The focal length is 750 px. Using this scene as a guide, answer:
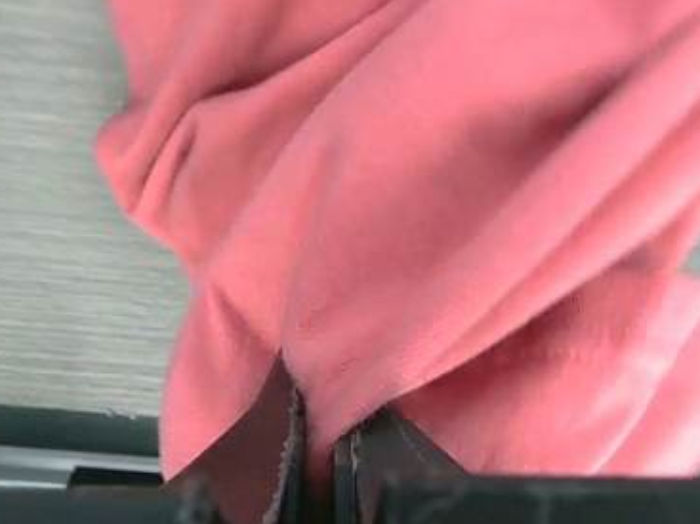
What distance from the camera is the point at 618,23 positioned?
0.183 metres

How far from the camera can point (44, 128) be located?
0.750 feet

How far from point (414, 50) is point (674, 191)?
7.1 centimetres

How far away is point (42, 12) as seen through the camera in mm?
213

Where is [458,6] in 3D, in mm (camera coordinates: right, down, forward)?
(26, -60, 177)

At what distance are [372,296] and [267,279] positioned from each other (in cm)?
3.2

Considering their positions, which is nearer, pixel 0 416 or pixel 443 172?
pixel 443 172

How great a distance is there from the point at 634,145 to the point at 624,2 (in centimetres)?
3.9

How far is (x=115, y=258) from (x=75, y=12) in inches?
3.13

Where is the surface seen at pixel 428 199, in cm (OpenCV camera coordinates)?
(1.7, -1.4, 16.8)

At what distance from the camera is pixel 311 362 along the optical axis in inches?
5.20

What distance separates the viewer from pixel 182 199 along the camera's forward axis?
215mm

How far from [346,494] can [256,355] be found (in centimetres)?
9.0

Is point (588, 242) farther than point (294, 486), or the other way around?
point (588, 242)

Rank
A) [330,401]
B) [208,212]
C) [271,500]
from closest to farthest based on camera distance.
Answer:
[271,500]
[330,401]
[208,212]

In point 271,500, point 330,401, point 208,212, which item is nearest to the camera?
point 271,500

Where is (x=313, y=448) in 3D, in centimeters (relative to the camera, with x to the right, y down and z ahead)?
(-0.5, 2.6, 10.5)

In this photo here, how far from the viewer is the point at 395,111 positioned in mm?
171

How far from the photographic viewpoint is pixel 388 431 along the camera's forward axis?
10.1 centimetres

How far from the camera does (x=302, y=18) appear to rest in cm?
20.0

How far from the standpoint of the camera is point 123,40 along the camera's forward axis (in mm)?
208

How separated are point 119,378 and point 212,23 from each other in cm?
13.9

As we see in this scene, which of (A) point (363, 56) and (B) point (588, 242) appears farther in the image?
(A) point (363, 56)
